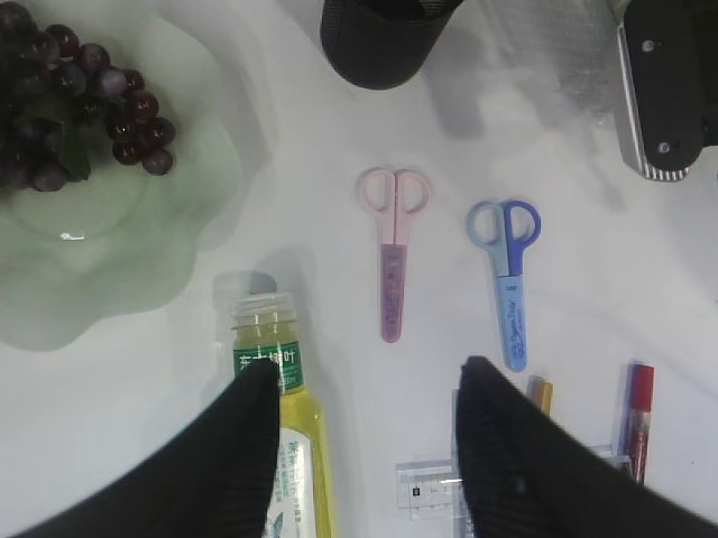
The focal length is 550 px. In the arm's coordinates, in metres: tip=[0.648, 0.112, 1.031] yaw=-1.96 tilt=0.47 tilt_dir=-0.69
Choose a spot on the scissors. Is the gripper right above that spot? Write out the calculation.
Scissors: pixel (507, 247)
Spot straight below the gripper: (308, 327)
Offset right in the picture ≈ 0.142 m
Offset up in the picture ≈ 0.058 m
Picture right, in the arm's axes = (cos(yaw), sin(yaw)) = (cos(-1.96), sin(-1.96)) = (-0.379, -0.925)
Picture up, in the arm's axes = (-sin(yaw), cos(yaw)) = (0.925, -0.379)
Move = offset right × picture right + offset up × picture up = 0.142 × (-0.379, -0.925) + 0.058 × (0.925, -0.379) = (0.000, -0.153) m
Goal = tip + move = (0.648, 0.112) + (0.000, -0.153) = (0.648, -0.041) m
Length of the move = √(0.000² + (-0.153)²) = 0.153 m
Lined up (within 0.02 m)? 0.153 ≥ 0.02, so no
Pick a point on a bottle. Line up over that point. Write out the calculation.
Bottle: pixel (300, 512)
Spot straight below the gripper: (308, 327)
Offset right in the picture ≈ -0.006 m
Offset up in the picture ≈ -0.099 m
Picture right, in the arm's axes = (cos(yaw), sin(yaw)) = (cos(-1.96), sin(-1.96)) = (-0.379, -0.925)
Picture up, in the arm's axes = (-sin(yaw), cos(yaw)) = (0.925, -0.379)
Move = offset right × picture right + offset up × picture up = -0.006 × (-0.379, -0.925) + (-0.099) × (0.925, -0.379) = (-0.089, 0.043) m
Goal = tip + move = (0.648, 0.112) + (-0.089, 0.043) = (0.559, 0.155) m
Length of the move = √((-0.089)² + 0.043²) = 0.099 m
Lined up before moving (within 0.02 m)? 0.099 ≥ 0.02, so no
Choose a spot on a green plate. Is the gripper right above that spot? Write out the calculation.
Green plate: pixel (103, 247)
Spot straight below the gripper: (308, 327)
Offset right in the picture ≈ -0.134 m
Offset up in the picture ≈ 0.053 m
Picture right, in the arm's axes = (cos(yaw), sin(yaw)) = (cos(-1.96), sin(-1.96)) = (-0.379, -0.925)
Picture up, in the arm's axes = (-sin(yaw), cos(yaw)) = (0.925, -0.379)
Move = offset right × picture right + offset up × picture up = -0.134 × (-0.379, -0.925) + 0.053 × (0.925, -0.379) = (0.100, 0.104) m
Goal = tip + move = (0.648, 0.112) + (0.100, 0.104) = (0.748, 0.216) m
Length of the move = √(0.100² + 0.104²) = 0.144 m
Lined up (within 0.02 m)? 0.144 ≥ 0.02, so no
